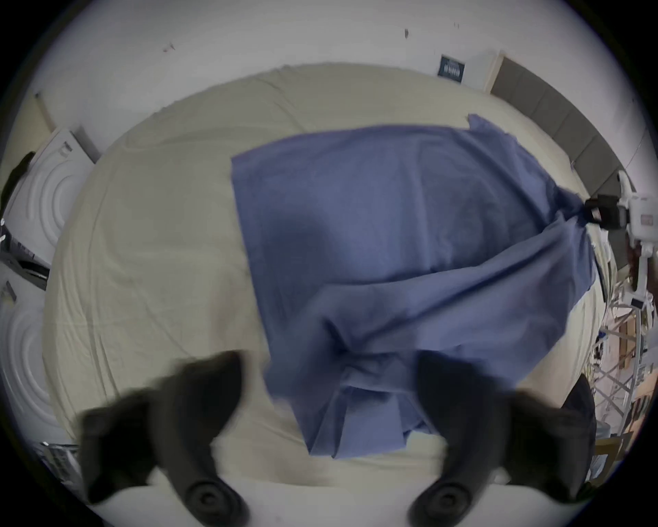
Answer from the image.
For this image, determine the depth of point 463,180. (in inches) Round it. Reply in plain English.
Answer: Point 463,180 appears at a camera distance of 8 inches.
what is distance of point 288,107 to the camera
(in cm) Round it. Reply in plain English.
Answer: The z-distance from the camera to point 288,107 is 26 centimetres.
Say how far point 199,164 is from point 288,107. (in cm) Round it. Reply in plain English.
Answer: The straight-line distance between point 199,164 and point 288,107 is 18 centimetres.
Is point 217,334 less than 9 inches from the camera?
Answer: Yes.
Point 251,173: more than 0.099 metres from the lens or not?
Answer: Yes.
